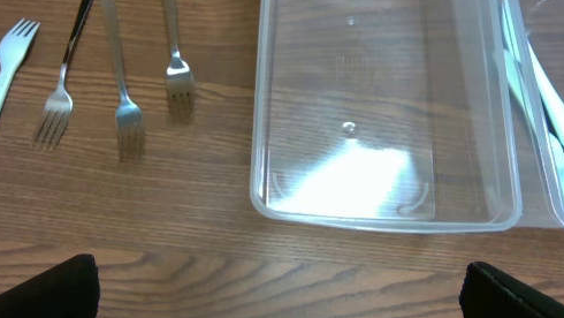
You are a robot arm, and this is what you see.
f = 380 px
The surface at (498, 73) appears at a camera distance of 0.29 metres.
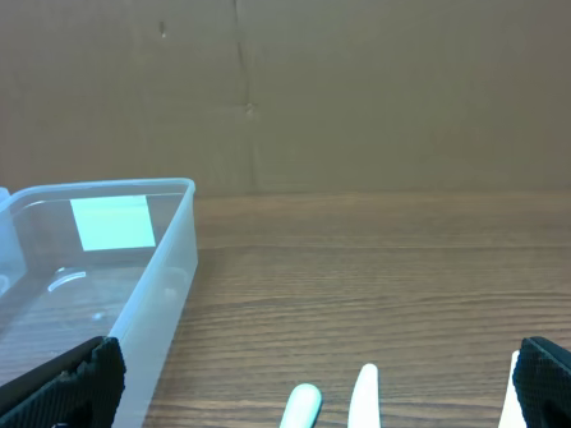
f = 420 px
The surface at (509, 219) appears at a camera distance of 0.52 metres.
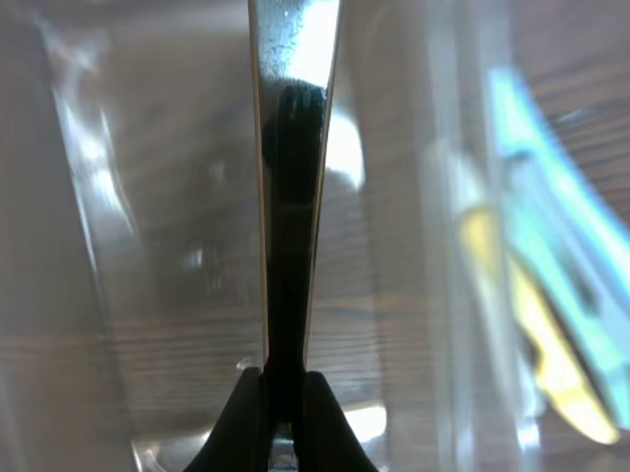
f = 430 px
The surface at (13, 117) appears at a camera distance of 0.22 metres.
